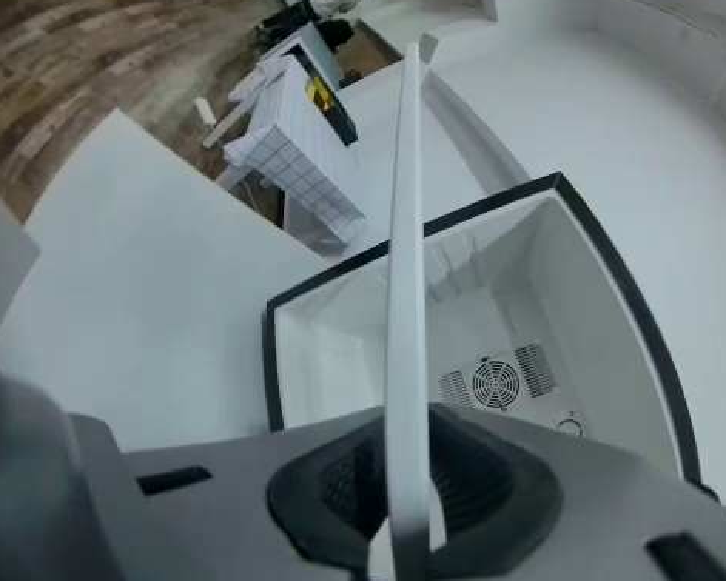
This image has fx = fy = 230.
the spot at pixel <324, 245> to the spot at pixel <256, 247> dist (millimetres) = 892
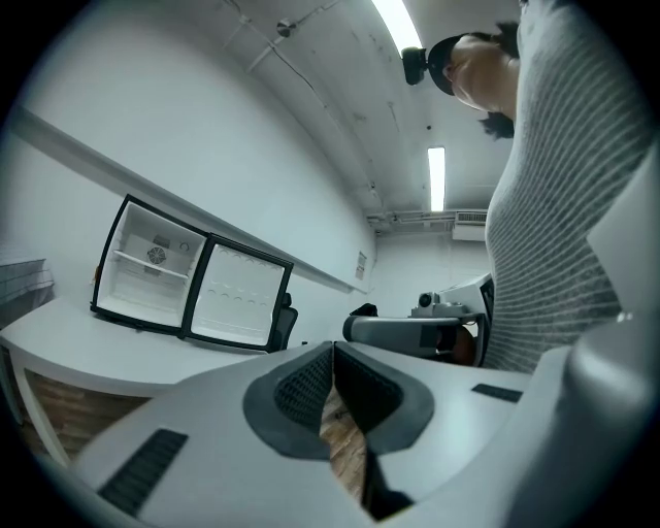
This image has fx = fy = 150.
the spot at pixel <211, 218> to the spot at pixel <245, 307> dist (millimetres) = 903
